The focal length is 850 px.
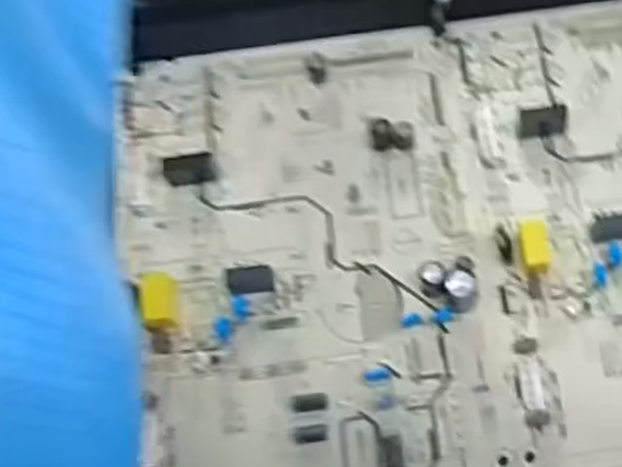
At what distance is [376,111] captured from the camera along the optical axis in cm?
36.8

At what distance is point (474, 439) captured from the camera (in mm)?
313

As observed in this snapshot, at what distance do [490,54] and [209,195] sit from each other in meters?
0.135

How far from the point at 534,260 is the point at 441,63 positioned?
0.334 feet

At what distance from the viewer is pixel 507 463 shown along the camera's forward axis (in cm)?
30.8

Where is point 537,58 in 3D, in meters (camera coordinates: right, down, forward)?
(0.099, -0.077, 0.364)

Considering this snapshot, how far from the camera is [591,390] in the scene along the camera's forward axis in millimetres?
311

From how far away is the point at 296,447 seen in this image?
0.323 m

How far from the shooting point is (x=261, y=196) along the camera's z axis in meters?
0.362

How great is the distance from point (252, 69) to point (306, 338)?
0.397ft

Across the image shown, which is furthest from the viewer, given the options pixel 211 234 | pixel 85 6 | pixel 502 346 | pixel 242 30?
pixel 242 30

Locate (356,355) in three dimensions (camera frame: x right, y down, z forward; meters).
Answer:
(0.018, 0.048, 0.332)

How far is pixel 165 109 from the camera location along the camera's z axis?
382 mm

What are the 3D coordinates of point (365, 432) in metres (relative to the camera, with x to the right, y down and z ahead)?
(0.021, 0.075, 0.321)

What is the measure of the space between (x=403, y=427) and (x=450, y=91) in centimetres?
14.5

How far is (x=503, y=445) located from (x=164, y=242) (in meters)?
0.158

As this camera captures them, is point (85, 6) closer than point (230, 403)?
Yes

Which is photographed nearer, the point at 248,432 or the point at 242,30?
the point at 248,432

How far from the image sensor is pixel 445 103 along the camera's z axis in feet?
1.193

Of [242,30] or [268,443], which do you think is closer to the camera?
[268,443]

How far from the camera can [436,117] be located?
36.2 centimetres

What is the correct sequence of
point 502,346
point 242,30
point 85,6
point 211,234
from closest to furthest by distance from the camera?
point 85,6 → point 502,346 → point 211,234 → point 242,30

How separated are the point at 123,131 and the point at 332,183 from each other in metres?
0.093
